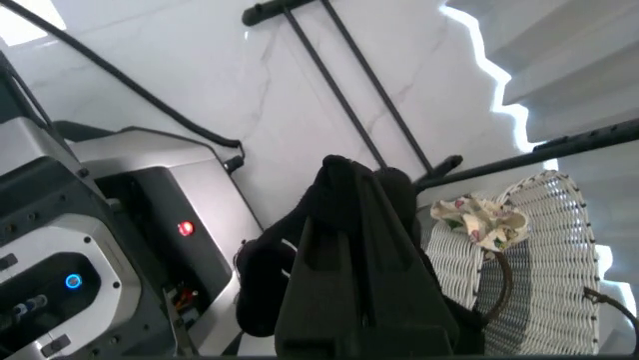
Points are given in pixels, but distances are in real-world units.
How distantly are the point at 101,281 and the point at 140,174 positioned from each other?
28.7cm

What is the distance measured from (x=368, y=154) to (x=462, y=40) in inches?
24.37

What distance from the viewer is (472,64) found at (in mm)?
1214

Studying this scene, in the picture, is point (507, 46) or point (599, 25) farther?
point (507, 46)

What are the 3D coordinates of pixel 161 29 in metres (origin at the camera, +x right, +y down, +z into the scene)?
(-0.431, -0.421, 0.892)

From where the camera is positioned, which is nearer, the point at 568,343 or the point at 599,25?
the point at 568,343

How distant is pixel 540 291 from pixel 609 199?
2.345 feet

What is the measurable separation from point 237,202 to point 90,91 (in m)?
0.52

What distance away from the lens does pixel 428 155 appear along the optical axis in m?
1.10

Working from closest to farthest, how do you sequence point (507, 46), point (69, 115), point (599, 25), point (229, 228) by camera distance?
1. point (229, 228)
2. point (69, 115)
3. point (599, 25)
4. point (507, 46)

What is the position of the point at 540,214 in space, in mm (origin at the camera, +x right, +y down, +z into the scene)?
(521, 77, 747)

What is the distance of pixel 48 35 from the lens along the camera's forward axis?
803 millimetres

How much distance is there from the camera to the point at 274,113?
964 millimetres

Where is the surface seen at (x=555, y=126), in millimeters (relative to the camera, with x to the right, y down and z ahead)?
(862, -198, 1156)

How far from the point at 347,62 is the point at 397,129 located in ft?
0.90

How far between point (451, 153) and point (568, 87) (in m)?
0.43

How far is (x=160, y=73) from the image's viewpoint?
87.8 cm

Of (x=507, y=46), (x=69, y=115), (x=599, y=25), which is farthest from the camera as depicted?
(x=507, y=46)

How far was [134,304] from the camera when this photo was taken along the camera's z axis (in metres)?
0.38

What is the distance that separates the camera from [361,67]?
1.07 meters

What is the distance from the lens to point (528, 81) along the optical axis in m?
1.16

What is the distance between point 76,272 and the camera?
368 millimetres

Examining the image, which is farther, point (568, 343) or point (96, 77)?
point (96, 77)
